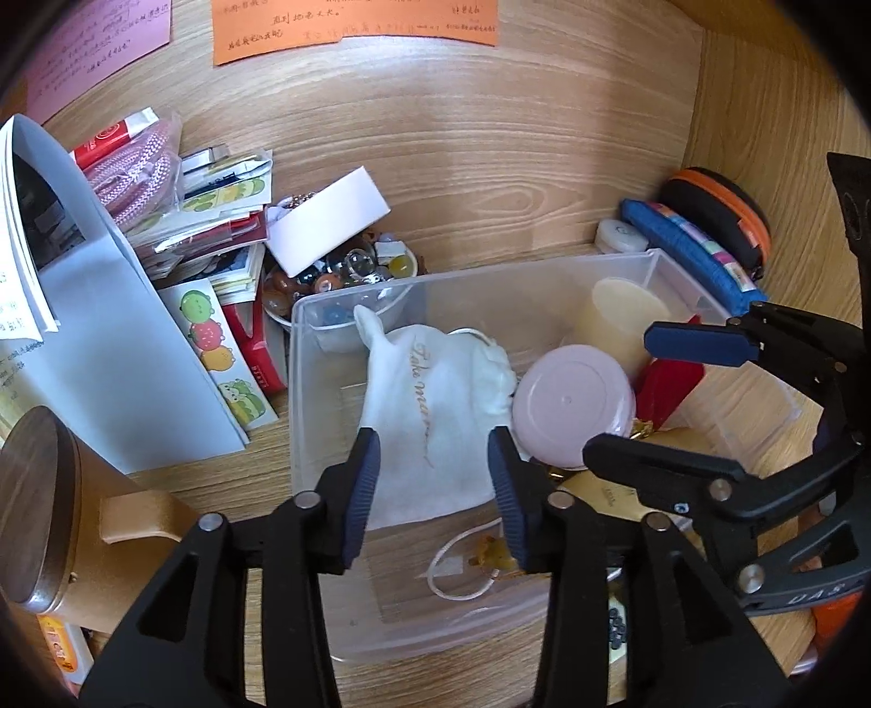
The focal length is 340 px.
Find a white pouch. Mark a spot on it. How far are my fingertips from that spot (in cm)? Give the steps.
Where the fingertips would meet: at (434, 438), depth ≈ 13.1 cm
White pouch: at (436, 389), depth ≈ 15.0 cm
Forward = object depth − fingertip depth = 15.0 − 13.1 = 1.9 cm
Right of the fingertips ≈ 0.1 cm
Down from the fingertips ≈ -1.8 cm
Straight-line distance = √(forward² + right² + down²) = √(1.9² + 0.1² + (-1.8)²) = 2.6 cm
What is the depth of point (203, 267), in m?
0.134
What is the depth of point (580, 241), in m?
0.358
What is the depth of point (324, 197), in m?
0.165
